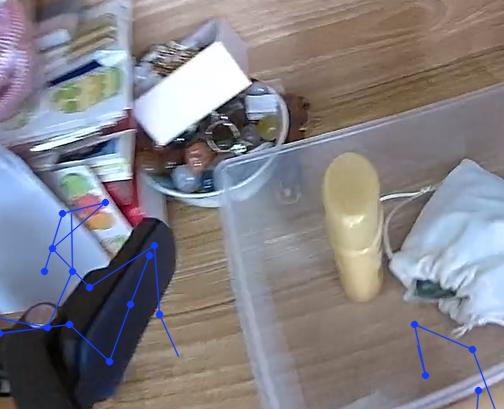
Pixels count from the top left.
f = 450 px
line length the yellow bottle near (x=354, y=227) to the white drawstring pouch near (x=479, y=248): 8 cm
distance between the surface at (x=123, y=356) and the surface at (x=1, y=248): 22 cm
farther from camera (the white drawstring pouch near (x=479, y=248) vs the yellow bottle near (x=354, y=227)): the white drawstring pouch
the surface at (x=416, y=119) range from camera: 24 cm
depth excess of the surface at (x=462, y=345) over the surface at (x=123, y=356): 14 cm
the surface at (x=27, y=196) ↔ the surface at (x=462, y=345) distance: 25 cm
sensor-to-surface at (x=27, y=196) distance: 22 cm
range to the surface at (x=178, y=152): 28 cm
